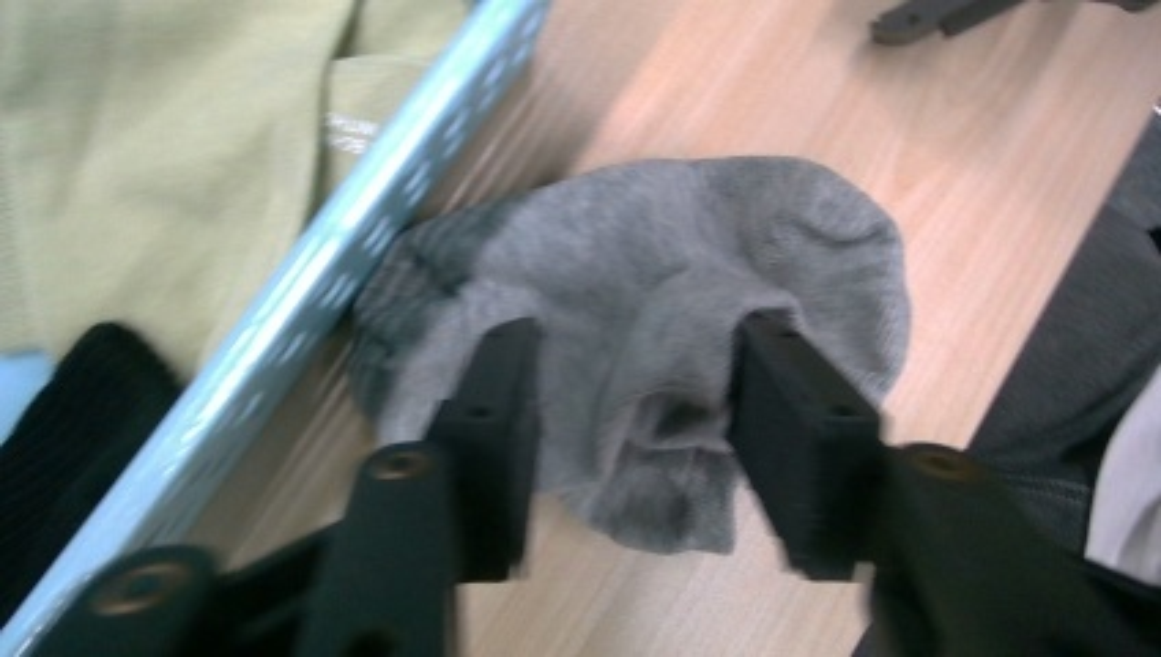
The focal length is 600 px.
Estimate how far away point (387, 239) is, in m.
0.143
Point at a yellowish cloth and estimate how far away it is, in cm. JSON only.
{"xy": [151, 151], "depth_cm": 13.7}
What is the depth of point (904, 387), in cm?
19.8
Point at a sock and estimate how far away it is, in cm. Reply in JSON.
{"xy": [658, 316], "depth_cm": 12.1}
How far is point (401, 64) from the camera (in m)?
0.128
